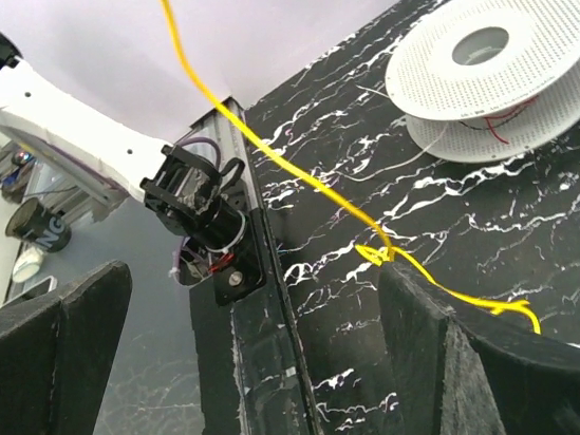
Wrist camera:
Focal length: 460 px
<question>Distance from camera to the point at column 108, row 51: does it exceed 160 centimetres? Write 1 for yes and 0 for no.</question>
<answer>0</answer>
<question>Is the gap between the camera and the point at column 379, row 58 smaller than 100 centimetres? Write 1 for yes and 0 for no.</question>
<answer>1</answer>
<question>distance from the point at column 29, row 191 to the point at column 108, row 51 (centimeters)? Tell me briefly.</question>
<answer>~52.4 centimetres</answer>
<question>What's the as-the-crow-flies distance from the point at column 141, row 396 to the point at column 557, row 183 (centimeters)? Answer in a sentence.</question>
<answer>It's about 50.0 centimetres.</answer>
